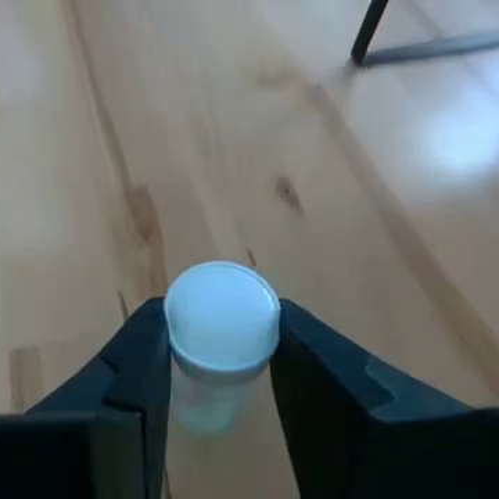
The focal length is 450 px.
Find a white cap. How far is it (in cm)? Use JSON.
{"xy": [222, 300], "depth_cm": 9.9}
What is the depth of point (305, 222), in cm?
19.8
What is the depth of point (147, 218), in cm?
19.7
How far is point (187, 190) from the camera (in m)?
0.205
